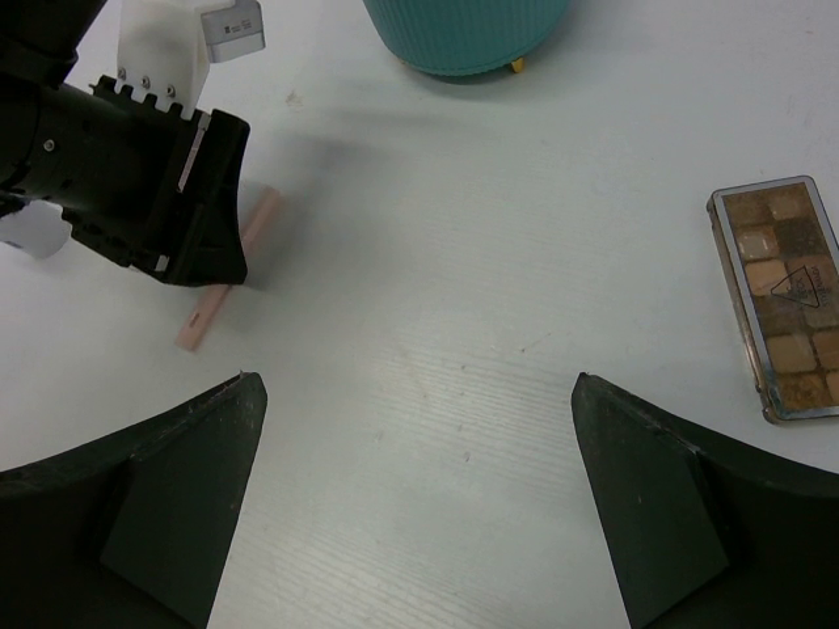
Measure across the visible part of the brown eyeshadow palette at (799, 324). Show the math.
Real span ≈ 12.7 cm
Edge pixels: (760, 183), (825, 415)
Span in pixels = √((825 − 760)² + (415 − 183)²) = 241 px
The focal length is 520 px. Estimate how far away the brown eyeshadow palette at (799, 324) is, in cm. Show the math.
Distance = focal length × real span / span in pixels = 520 × 12.7 / 241 = 27.4 cm
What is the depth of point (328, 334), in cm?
33.3
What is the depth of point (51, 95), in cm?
22.4
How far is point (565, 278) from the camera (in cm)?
30.5
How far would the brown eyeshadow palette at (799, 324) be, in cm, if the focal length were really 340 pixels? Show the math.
Distance = focal length × real span / span in pixels = 340 × 12.7 / 241 = 17.9 cm
